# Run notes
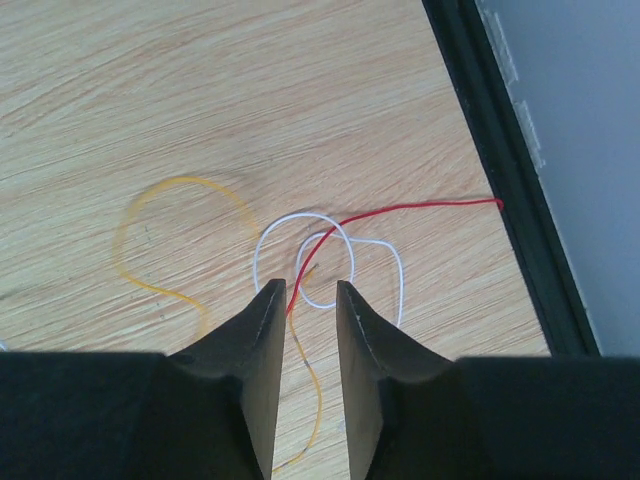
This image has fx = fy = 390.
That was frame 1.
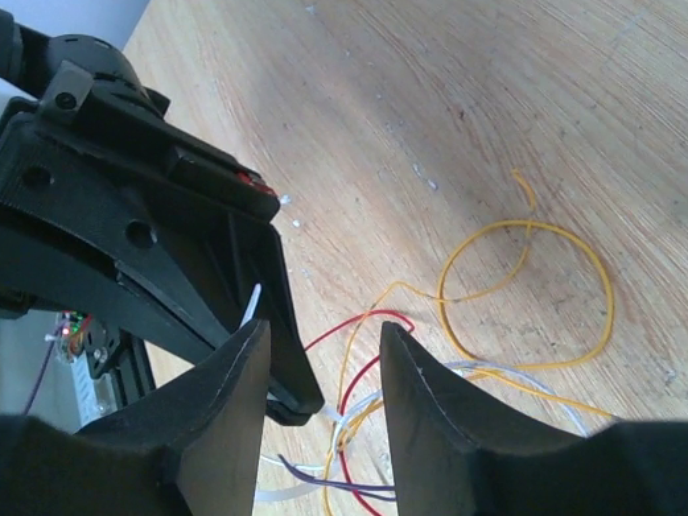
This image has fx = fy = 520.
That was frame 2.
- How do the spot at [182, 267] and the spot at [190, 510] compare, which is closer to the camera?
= spot at [190, 510]
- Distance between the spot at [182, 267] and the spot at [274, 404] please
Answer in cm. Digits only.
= 5.4
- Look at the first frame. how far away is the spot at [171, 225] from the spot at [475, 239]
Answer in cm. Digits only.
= 18.4
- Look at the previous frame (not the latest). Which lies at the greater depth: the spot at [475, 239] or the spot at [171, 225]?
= spot at [475, 239]
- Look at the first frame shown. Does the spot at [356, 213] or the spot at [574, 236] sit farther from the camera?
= spot at [574, 236]
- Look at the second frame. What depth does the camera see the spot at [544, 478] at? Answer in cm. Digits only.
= 4.4
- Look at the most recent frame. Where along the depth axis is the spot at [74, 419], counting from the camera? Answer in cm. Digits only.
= 53.8
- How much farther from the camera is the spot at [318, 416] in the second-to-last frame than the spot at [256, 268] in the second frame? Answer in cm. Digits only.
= 3.3
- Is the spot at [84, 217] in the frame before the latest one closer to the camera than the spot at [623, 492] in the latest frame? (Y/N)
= N
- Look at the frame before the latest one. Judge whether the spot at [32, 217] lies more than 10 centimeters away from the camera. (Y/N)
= Y
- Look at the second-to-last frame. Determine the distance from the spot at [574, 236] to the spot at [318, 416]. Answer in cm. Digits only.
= 23.9
